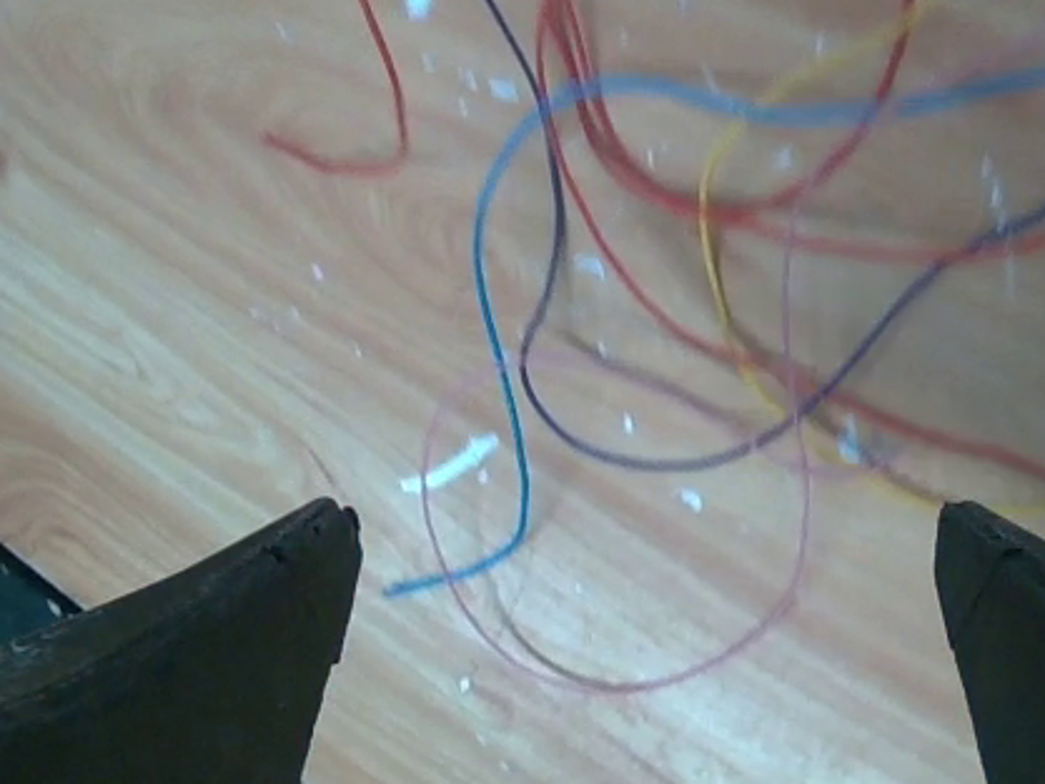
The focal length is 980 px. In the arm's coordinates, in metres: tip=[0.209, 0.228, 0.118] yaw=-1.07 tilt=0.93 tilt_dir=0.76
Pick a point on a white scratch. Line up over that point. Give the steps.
White scratch: at (482, 447)
Where the gripper would land: (760, 481)
Offset right in the picture ~ -0.080 m
Offset up in the picture ~ 0.008 m
Picture right, in the arm's axes = (cos(yaw), sin(yaw)) = (cos(-1.07), sin(-1.07)) = (0.480, -0.877)
Picture up, in the arm's axes = (-sin(yaw), cos(yaw)) = (0.877, 0.480)
Move = offset right * picture right + offset up * picture up = -0.080 * (0.480, -0.877) + 0.008 * (0.877, 0.480) = (-0.031, 0.074) m
Goal = tip + move = (0.209, 0.228) + (-0.031, 0.074) = (0.178, 0.302) m
Length of the move = sqrt((-0.031)**2 + 0.074**2) = 0.080 m
Lined up to begin with (within 0.02 m)? 0.080 >= 0.02, so no
